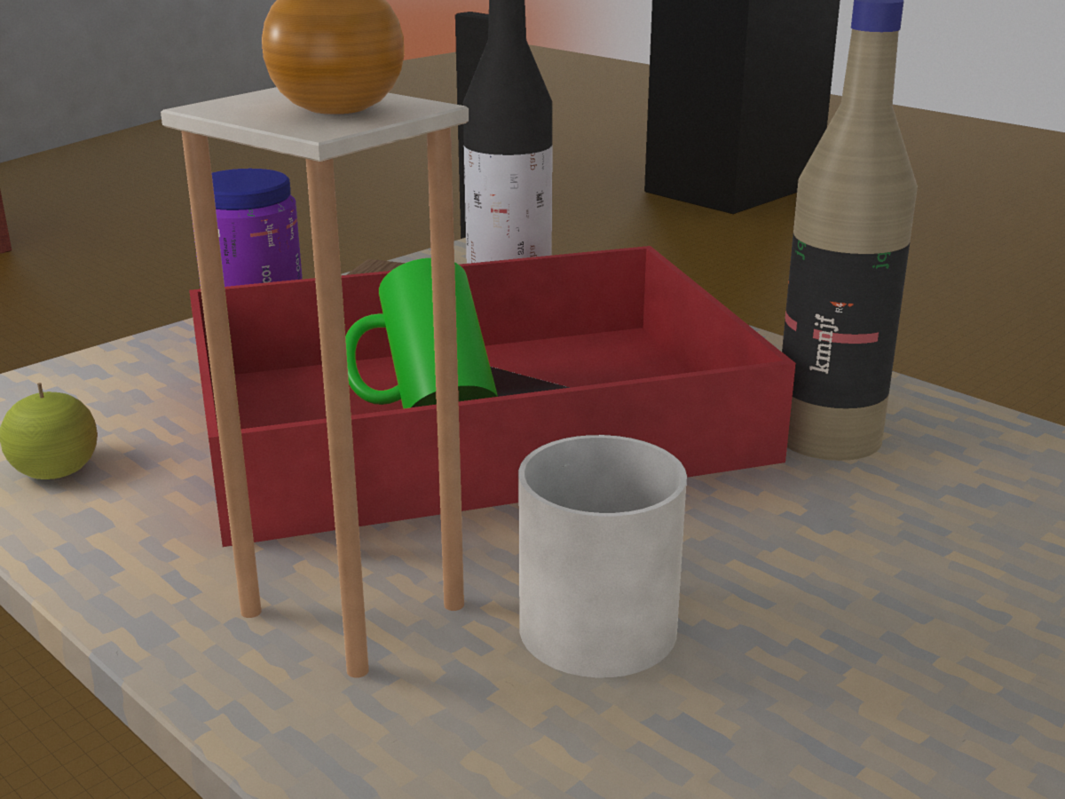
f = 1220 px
Give me the depth of the mug at pixel (417, 339). Report lengths in cm.
The camera sees the mug at pixel (417, 339) at a depth of 83.8 cm.
Compute the depth of the bottle at pixel (851, 254) in camera coordinates. Report lengths in cm.
Relative to the camera, the bottle at pixel (851, 254) sits at a depth of 78.0 cm.
Distance of the spot at pixel (690, 452) from the lens in cm?
From the lens, the spot at pixel (690, 452) is about 81.4 cm away.
How far is the spot at pixel (42, 641) from where the picture was taken in cm?
From where the picture was taken, the spot at pixel (42, 641) is about 69.8 cm away.
